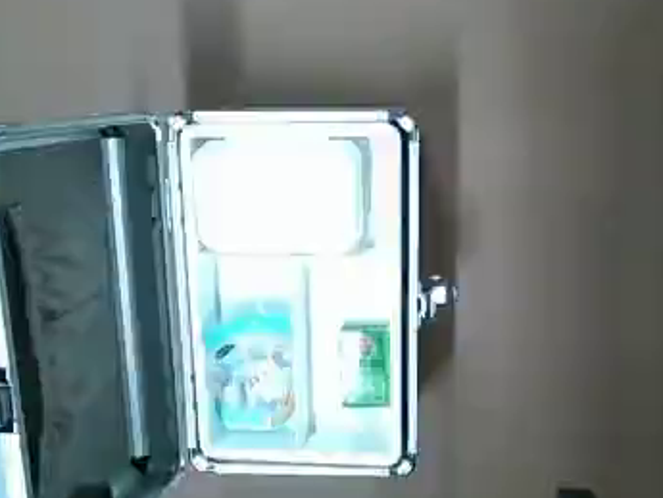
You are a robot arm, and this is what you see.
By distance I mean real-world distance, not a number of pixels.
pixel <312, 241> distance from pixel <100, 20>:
26 cm.
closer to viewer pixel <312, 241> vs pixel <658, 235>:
Pixel <312, 241>.
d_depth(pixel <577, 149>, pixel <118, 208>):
9 cm.
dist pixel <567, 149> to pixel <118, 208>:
34 cm.
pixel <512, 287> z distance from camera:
61 cm.
